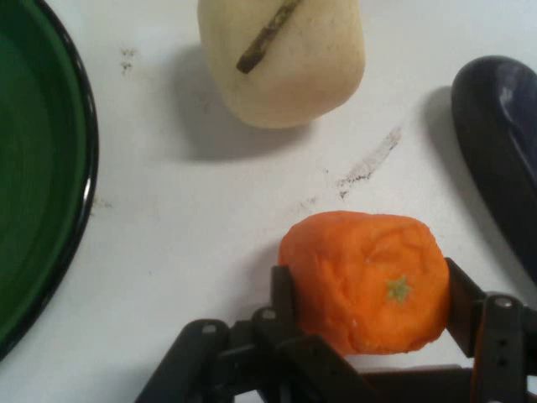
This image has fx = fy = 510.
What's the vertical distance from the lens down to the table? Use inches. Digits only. 9.2
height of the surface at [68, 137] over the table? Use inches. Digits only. 0.9
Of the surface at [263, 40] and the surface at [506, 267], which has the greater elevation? surface at [263, 40]
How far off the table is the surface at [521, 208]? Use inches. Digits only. 1.0
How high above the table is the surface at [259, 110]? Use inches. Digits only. 1.8
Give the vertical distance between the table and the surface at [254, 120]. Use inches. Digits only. 1.3
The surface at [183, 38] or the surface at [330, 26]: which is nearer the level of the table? surface at [183, 38]
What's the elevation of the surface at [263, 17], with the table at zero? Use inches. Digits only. 3.0
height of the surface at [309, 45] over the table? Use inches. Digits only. 2.9
